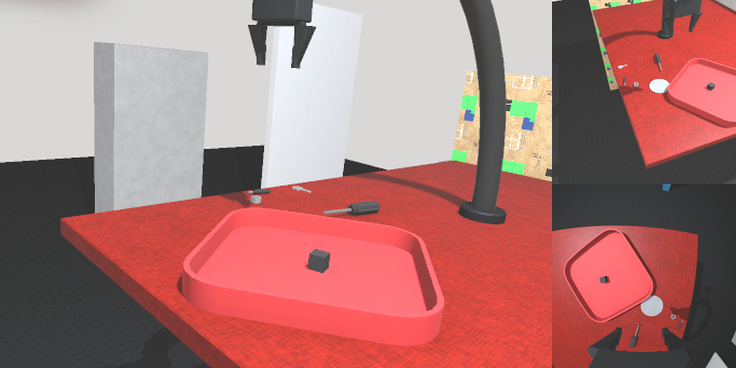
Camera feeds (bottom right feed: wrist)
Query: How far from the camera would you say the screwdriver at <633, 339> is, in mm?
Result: It's 417 millimetres away.
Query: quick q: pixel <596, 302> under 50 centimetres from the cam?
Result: Yes.
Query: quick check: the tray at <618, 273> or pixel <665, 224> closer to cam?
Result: the tray at <618, 273>
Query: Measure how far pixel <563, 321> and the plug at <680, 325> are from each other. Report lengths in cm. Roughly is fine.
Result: 58 centimetres
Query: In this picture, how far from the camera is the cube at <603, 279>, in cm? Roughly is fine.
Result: 39 centimetres from the camera.
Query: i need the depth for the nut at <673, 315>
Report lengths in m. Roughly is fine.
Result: I'd estimate 0.42 metres.
